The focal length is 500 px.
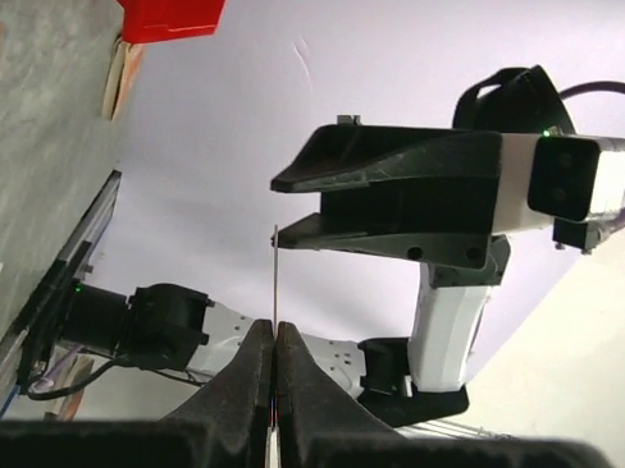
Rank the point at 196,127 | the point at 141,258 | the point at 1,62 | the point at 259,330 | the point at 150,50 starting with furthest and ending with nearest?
the point at 141,258 > the point at 196,127 > the point at 150,50 > the point at 1,62 > the point at 259,330

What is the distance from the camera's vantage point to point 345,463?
3.2 centimetres

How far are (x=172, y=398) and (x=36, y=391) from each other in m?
0.738

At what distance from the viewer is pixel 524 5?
0.708 metres

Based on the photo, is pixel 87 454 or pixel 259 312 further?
pixel 259 312

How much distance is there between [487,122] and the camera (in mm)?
354

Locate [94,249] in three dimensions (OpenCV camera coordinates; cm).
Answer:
(-30.9, 2.2, 68.8)

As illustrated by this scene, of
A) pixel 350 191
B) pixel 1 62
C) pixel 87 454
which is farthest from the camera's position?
pixel 350 191

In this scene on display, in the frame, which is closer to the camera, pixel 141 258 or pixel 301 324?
pixel 141 258

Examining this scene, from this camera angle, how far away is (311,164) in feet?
0.887

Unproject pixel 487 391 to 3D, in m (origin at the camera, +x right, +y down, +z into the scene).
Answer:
(0.379, 0.344, 1.094)

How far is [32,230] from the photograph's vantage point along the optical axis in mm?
336

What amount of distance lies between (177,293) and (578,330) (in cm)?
85.5

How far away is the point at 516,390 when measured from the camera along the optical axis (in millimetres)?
1099

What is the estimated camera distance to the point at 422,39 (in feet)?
2.335

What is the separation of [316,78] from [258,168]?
6.12 inches

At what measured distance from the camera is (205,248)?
32.28 inches

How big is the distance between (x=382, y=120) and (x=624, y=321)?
0.675 meters

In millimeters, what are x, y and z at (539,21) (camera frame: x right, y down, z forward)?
(309, -290, 717)

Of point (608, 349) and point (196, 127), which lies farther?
point (608, 349)

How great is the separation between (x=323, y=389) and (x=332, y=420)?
14 mm

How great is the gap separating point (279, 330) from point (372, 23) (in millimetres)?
654

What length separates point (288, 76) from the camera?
711 millimetres
